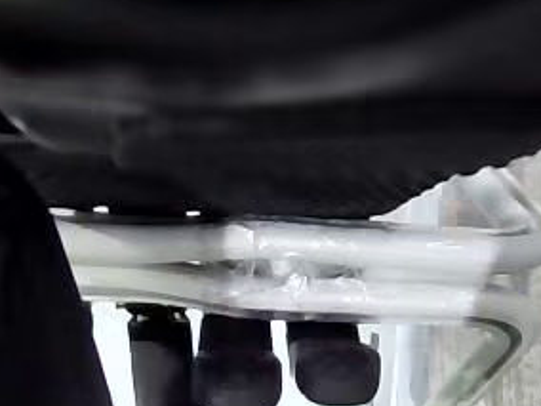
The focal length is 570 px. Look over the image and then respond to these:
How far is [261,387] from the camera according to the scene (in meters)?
0.11

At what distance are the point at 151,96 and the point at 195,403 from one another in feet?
0.25

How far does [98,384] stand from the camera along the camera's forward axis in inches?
2.77

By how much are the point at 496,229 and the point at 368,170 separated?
42 mm

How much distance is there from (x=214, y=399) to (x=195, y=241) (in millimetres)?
37

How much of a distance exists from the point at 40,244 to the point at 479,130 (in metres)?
0.05

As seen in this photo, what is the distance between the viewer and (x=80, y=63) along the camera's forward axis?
52 mm

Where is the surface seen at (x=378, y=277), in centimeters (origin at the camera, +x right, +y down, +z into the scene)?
(1.8, 1.3, 9.8)

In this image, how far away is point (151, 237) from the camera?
9.1 centimetres

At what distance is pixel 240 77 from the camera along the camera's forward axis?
54 millimetres

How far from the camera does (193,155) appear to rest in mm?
65

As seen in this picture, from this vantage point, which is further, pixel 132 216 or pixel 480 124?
pixel 132 216

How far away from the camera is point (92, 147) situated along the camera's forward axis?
0.06 meters

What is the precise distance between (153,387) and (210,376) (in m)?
0.01

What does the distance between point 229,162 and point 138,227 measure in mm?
29

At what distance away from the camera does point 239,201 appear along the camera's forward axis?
81 millimetres

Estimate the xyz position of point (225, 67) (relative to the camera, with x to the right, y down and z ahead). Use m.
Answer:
(-0.004, -0.012, 0.053)

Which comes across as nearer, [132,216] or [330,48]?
[330,48]

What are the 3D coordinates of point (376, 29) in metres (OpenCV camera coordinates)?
(0.009, -0.014, 0.052)

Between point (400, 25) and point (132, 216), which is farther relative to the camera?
point (132, 216)

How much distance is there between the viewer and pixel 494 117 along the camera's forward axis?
0.06 m
